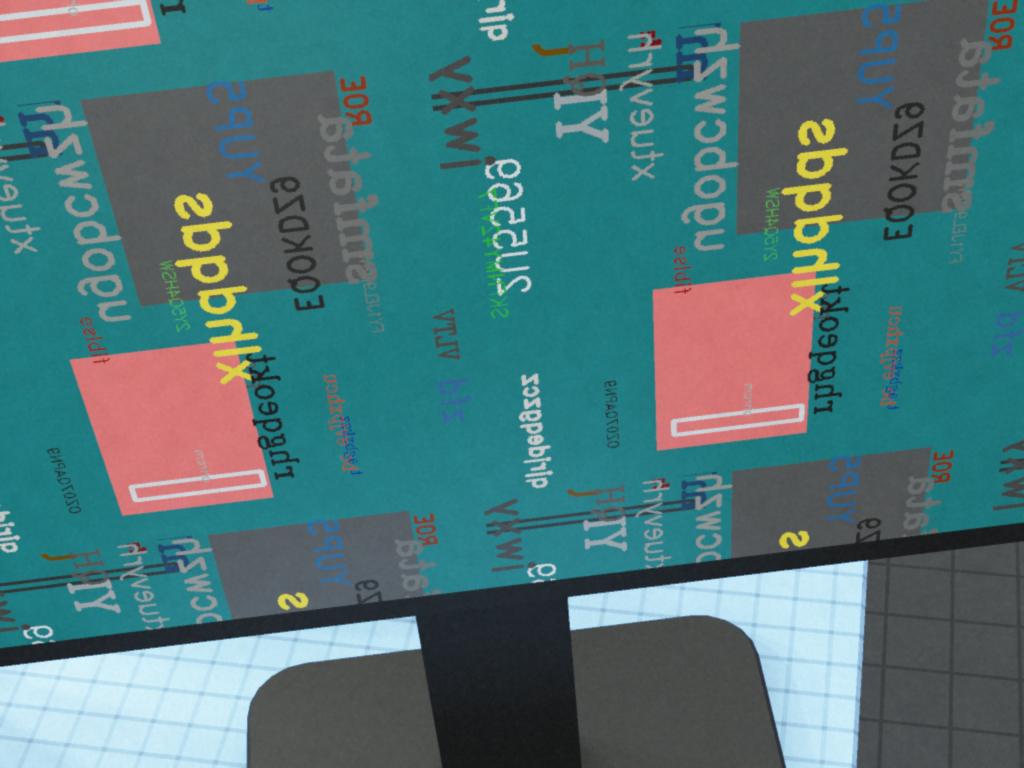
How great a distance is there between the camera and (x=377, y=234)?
0.511 metres

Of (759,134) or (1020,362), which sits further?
(1020,362)

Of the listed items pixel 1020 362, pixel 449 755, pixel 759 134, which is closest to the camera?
pixel 759 134

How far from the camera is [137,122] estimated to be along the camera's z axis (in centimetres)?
47.7

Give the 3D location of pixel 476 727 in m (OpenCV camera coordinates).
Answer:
(-0.014, 0.133, 0.698)

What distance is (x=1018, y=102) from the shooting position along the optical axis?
501 mm

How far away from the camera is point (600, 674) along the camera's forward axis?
769mm

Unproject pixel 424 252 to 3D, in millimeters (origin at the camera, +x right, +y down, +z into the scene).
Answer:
(-25, -38, 517)

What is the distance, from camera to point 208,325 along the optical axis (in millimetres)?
529

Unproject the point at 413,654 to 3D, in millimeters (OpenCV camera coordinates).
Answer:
(-43, 117, 784)

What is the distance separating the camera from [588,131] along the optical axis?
1.618ft

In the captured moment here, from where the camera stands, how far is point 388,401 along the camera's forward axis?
557mm

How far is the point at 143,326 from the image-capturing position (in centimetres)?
52.7

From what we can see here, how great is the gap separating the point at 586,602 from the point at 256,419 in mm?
290

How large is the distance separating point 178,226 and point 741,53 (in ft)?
0.529

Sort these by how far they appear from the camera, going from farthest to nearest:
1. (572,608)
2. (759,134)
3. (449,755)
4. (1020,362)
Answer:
(572,608) > (449,755) > (1020,362) > (759,134)

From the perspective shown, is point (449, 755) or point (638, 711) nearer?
point (449, 755)

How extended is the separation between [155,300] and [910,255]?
222 millimetres

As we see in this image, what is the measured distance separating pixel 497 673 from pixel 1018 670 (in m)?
1.001

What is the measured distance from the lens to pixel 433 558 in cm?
61.1

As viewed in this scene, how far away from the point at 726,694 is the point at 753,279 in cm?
27.4

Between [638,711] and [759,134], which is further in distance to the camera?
[638,711]

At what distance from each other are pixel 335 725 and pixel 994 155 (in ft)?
1.268
